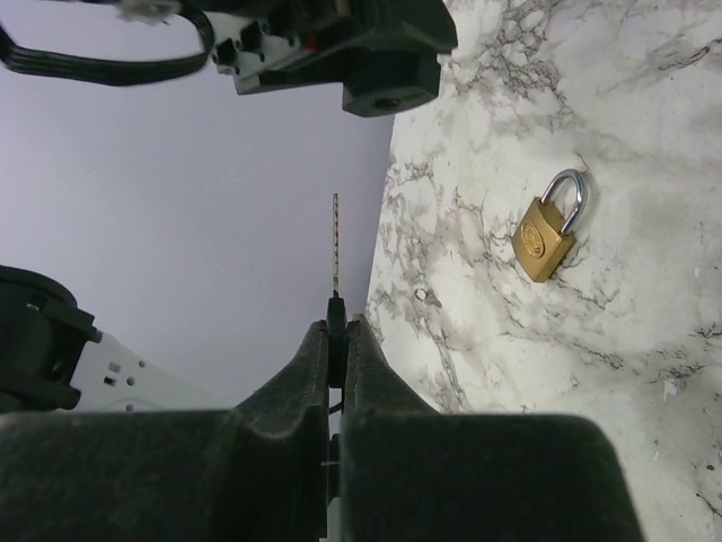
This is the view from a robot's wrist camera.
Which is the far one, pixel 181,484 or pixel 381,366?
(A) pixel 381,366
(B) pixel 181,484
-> (A)
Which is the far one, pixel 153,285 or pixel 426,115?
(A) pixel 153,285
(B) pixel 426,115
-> (A)
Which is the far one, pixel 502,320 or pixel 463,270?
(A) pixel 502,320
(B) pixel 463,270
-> (B)
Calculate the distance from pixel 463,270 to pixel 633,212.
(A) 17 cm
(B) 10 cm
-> (A)
